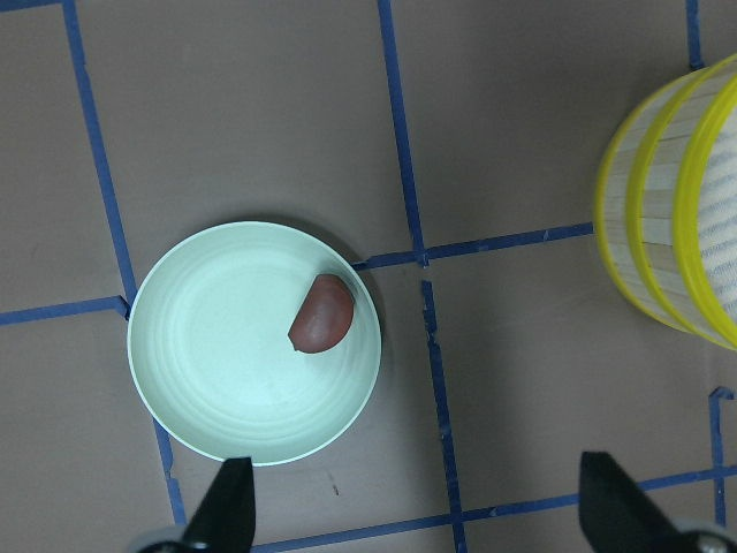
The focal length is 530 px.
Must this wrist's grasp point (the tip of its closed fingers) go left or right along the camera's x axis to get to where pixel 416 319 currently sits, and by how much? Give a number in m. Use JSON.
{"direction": "right", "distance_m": 0.026}

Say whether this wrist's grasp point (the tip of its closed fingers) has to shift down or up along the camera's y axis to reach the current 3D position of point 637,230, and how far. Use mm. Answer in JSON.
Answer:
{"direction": "up", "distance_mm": 92}

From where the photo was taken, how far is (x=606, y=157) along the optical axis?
43.4 centimetres

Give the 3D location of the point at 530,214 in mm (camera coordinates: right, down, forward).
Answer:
(132, -53, 446)

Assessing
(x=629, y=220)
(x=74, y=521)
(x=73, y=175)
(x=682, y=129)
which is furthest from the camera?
(x=74, y=521)

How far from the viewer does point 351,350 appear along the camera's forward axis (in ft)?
1.462

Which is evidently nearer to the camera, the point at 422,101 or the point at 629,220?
the point at 629,220

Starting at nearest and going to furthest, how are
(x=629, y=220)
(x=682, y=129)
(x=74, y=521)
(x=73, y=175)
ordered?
(x=682, y=129)
(x=629, y=220)
(x=73, y=175)
(x=74, y=521)

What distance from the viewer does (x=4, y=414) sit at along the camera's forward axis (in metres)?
0.452

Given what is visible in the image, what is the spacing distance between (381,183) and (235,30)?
0.541 ft

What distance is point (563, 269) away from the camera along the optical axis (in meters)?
0.453

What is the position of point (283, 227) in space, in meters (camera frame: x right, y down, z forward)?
(-0.069, -0.040, 0.417)

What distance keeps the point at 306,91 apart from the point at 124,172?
16.0cm

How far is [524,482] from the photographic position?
1.570 feet

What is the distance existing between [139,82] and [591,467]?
42.2 cm

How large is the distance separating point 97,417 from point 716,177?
0.511 m

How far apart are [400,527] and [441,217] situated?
0.279 metres

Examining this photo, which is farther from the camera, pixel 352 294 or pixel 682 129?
pixel 352 294

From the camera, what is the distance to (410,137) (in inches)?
17.07

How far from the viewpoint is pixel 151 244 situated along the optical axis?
43.8 centimetres

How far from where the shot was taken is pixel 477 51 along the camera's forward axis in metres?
0.426

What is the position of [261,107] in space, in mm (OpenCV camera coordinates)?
(-87, -136, 426)

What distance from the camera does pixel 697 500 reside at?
1.597ft

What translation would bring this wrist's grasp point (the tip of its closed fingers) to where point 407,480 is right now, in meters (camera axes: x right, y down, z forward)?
(0.019, 0.122, 0.314)

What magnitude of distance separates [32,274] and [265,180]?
20.6 cm

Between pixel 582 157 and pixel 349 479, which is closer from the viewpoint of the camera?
pixel 582 157

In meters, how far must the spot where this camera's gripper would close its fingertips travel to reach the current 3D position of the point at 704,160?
0.282
